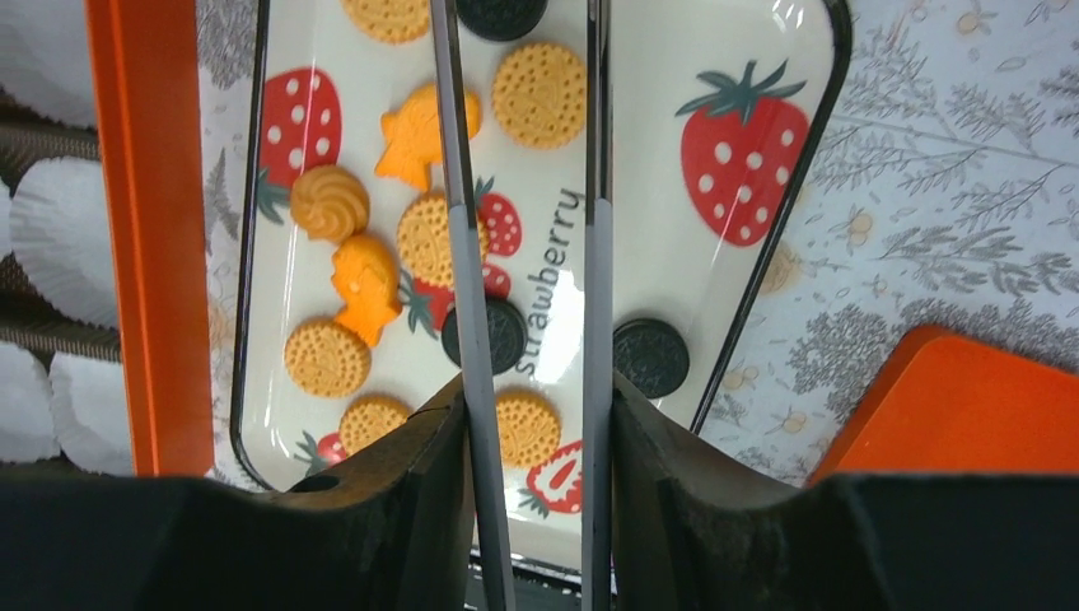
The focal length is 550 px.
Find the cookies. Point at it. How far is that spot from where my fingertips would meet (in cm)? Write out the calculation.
Where the fingertips would meet: pixel (541, 379), depth ≈ 14.9 cm
Cookies: pixel (540, 94), depth ≈ 25.9 cm
Ahead = object depth − fingertip depth = 25.9 − 14.9 = 11.0 cm
Right of the fingertips ≈ -0.1 cm
Down from the fingertips ≈ -12.1 cm
Total distance = √(ahead² + right² + down²) = √(11.0² + (-0.1)² + (-12.1)²) = 16.4 cm
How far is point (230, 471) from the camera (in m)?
0.364
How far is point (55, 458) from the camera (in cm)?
34.3
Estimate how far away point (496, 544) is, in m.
0.119
